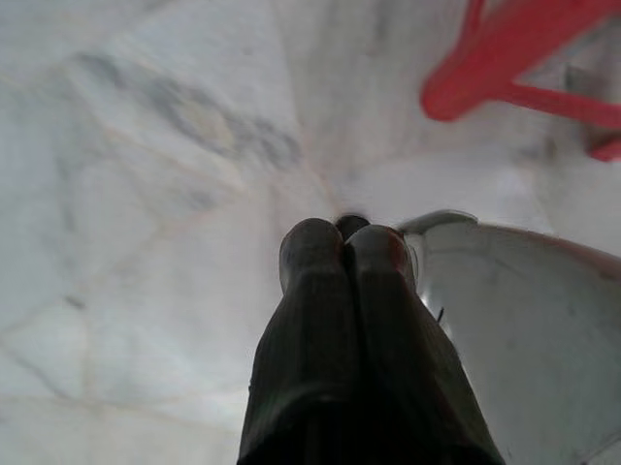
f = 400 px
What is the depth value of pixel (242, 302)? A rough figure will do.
I'd say 25 inches.
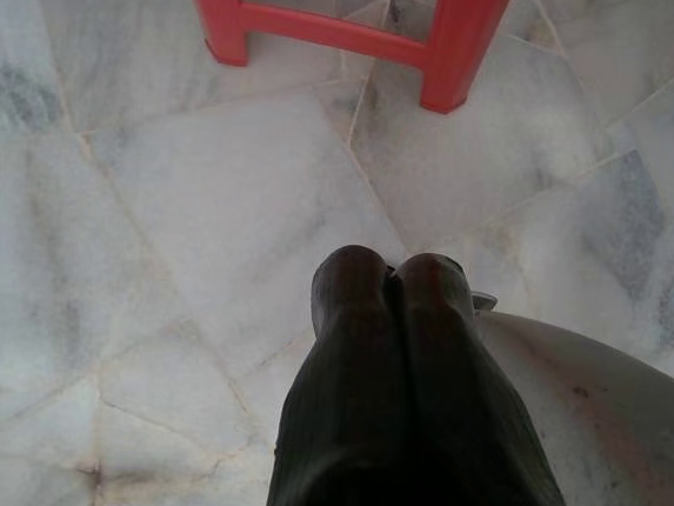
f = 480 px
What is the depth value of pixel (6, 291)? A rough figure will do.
I'd say 25 inches.
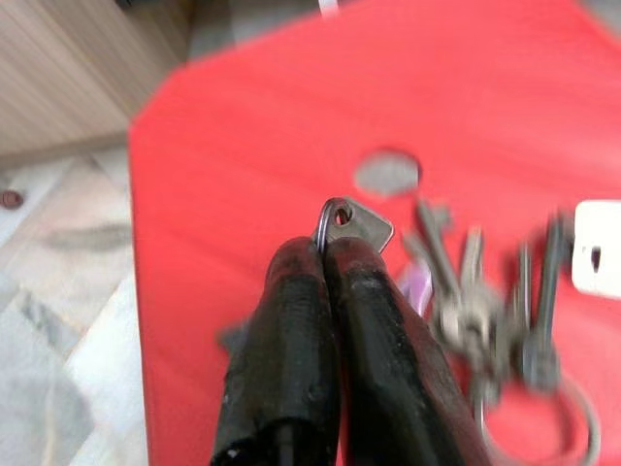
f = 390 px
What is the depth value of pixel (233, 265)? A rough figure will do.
I'd say 7 inches.
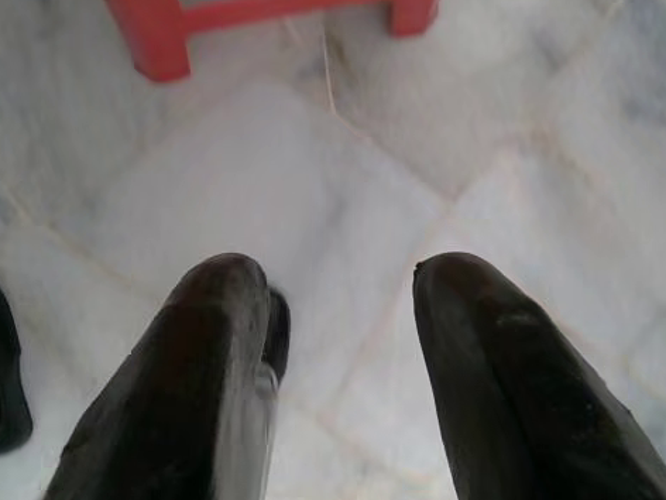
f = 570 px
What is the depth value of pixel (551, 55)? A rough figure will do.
I'd say 26 inches.
